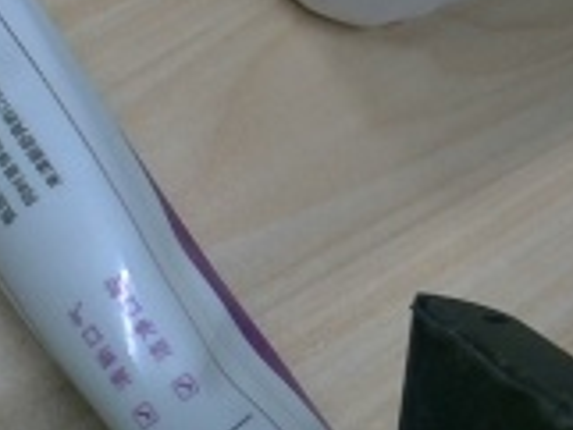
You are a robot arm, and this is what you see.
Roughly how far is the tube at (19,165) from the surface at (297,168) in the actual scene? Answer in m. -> about 0.062 metres
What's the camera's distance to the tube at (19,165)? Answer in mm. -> about 113 millimetres
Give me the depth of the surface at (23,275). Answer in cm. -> about 11.1 centimetres
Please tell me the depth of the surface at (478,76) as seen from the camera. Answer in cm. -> about 18.1 centimetres
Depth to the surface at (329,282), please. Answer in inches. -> about 5.9 inches
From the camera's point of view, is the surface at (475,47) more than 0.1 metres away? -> yep
